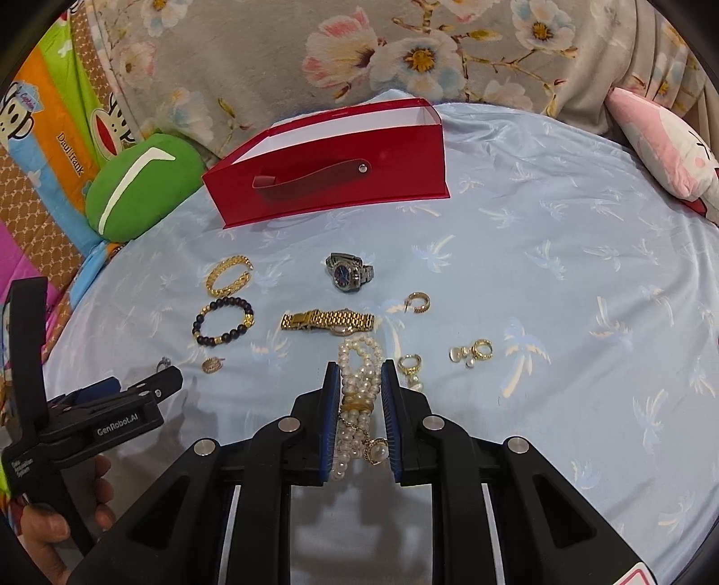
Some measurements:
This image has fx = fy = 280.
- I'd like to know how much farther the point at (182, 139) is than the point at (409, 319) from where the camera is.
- Approximately 35.7 cm.
